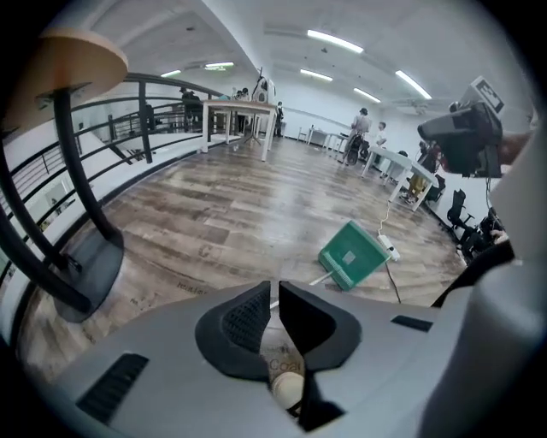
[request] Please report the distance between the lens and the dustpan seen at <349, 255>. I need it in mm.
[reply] 558
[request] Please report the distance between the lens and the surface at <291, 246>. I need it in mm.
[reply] 656
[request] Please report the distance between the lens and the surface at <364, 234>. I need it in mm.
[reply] 501
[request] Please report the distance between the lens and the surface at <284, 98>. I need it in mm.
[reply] 5006
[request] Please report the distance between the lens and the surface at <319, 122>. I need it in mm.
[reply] 5406
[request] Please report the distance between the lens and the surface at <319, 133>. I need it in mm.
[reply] 5865
